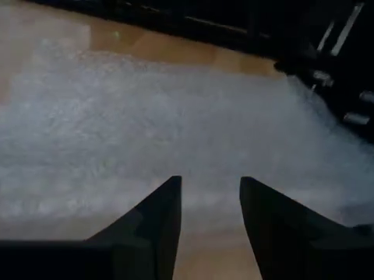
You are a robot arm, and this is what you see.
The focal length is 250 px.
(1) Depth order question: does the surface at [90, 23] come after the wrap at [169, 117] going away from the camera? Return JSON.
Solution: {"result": true}
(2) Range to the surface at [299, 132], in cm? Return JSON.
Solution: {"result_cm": 29}
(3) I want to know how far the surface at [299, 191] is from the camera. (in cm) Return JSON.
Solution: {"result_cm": 22}
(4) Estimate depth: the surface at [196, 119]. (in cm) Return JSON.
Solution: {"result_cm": 27}
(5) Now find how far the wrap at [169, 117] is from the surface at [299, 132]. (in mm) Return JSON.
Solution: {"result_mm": 148}
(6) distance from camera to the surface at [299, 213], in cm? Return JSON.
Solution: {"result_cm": 7}
